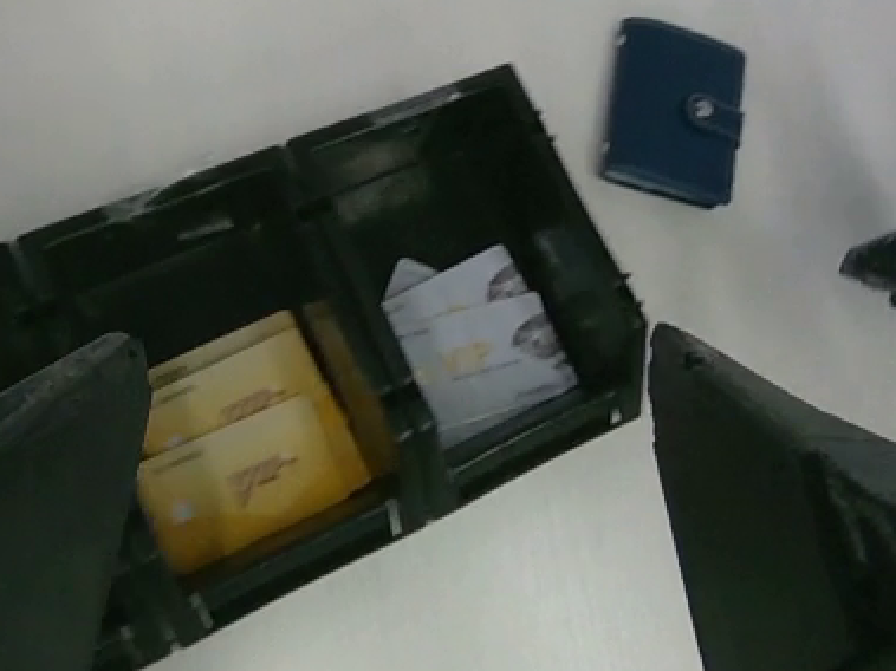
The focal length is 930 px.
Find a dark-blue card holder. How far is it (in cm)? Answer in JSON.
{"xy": [677, 81], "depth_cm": 53.8}
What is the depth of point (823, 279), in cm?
53.3
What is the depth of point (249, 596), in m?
0.40
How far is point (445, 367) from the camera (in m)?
0.46
